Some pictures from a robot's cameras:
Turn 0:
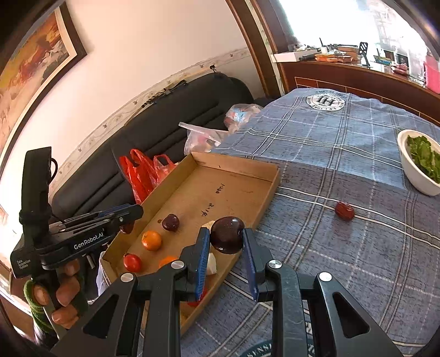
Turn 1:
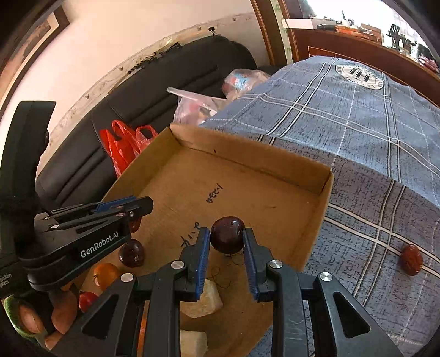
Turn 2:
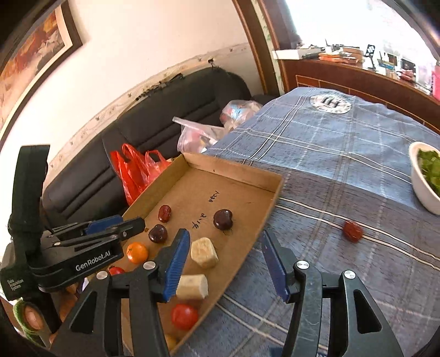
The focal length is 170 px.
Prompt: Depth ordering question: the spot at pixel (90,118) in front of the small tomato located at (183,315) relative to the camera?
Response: Nope

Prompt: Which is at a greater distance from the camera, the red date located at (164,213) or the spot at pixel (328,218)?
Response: The red date located at (164,213)

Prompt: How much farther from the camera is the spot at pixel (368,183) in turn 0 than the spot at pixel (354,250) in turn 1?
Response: 0.085 meters

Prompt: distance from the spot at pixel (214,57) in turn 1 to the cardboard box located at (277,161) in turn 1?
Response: 0.984 meters

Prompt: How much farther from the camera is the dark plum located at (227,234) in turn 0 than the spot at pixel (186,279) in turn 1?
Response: 0.045 meters

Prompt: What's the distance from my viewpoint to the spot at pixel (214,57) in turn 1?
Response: 0.777 meters

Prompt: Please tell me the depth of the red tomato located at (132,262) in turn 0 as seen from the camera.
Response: 0.225 meters

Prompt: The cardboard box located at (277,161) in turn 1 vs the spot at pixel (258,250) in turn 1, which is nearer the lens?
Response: The spot at pixel (258,250) in turn 1

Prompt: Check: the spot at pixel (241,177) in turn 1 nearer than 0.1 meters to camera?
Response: Nope

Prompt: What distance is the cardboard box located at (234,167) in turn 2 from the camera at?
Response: 0.268 meters

